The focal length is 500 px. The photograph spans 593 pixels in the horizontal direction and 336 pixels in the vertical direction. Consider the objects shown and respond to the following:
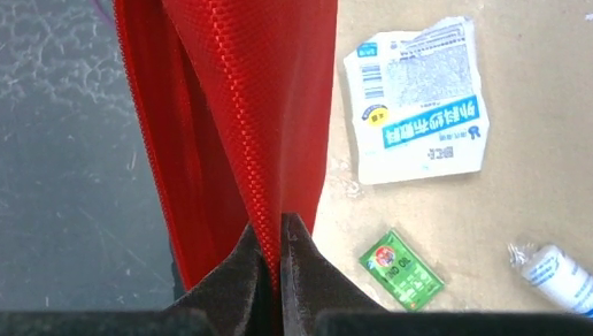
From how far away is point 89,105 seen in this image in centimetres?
47.1

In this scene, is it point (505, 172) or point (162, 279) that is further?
point (162, 279)

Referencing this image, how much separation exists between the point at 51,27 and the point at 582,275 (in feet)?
1.656

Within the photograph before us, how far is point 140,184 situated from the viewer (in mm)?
453

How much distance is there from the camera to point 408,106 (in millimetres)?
370

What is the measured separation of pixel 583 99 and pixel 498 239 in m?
0.115

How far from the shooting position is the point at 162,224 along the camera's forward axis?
445mm

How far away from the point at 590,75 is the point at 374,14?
0.161 metres

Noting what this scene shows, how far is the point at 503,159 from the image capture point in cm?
36.8

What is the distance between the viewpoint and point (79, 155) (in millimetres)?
474

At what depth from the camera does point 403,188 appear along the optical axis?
39.0 centimetres

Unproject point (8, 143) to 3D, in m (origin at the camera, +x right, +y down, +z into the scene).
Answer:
(-0.297, -0.025, 0.502)

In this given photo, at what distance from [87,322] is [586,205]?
1.265 feet

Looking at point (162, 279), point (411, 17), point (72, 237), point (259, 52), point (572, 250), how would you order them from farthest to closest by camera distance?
point (72, 237) > point (162, 279) > point (411, 17) > point (572, 250) > point (259, 52)

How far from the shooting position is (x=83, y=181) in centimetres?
47.2

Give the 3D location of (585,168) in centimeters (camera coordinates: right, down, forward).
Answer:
(20.2, 0.0, 35.3)

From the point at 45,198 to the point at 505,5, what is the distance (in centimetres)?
44.5

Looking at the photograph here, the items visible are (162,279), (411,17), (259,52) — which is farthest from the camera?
(162,279)

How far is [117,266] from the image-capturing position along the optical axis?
1.507 feet

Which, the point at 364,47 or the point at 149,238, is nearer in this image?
the point at 364,47

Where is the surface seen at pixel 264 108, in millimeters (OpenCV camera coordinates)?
(-6, -11, 96)

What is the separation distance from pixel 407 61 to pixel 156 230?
25.9cm
